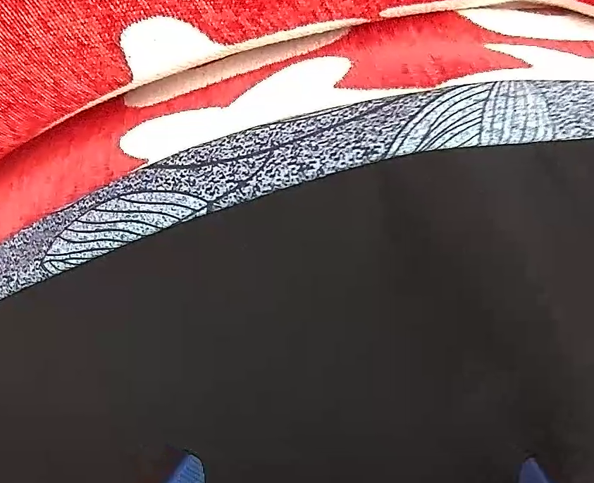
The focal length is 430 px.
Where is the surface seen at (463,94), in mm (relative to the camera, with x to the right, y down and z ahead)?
(74, -72, 186)

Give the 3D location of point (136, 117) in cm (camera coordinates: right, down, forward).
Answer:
(-9.1, -7.3, 22.9)

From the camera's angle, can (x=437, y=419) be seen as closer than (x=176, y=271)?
Yes

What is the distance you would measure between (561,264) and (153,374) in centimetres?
16.3

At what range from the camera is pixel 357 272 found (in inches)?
6.19

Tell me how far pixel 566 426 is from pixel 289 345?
4.06 inches

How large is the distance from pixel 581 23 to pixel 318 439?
28.0cm

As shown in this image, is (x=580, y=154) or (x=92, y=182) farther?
(x=92, y=182)

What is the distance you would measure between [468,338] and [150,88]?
0.700ft

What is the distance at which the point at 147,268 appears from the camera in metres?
0.180

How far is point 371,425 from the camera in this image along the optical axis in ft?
0.431

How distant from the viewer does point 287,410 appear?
139mm

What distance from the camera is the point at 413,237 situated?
159 millimetres

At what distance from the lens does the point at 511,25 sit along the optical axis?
0.688ft

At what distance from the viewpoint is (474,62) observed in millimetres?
195

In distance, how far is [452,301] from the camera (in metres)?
0.145

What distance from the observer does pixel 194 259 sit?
0.581 feet

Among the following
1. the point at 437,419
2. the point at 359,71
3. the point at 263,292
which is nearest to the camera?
the point at 437,419

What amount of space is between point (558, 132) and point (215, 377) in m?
0.183

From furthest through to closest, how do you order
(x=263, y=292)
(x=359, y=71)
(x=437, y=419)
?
(x=359, y=71), (x=263, y=292), (x=437, y=419)

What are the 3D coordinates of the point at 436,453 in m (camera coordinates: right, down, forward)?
(0.045, 0.068, 0.123)

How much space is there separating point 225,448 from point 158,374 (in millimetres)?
40

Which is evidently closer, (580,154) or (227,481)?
(227,481)
